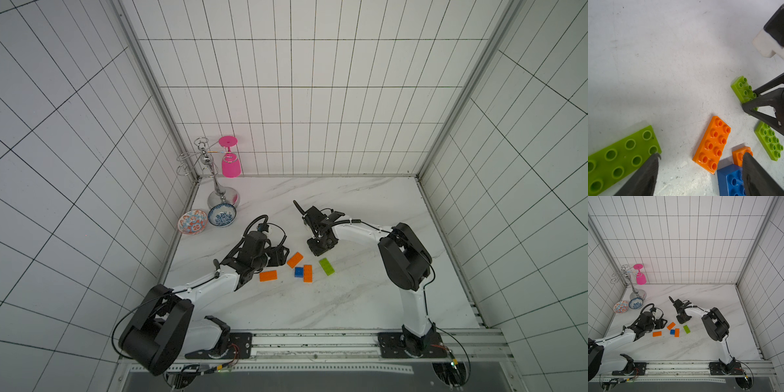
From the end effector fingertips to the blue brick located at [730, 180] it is 3.5 inches.
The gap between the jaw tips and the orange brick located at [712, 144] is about 2.6 inches.
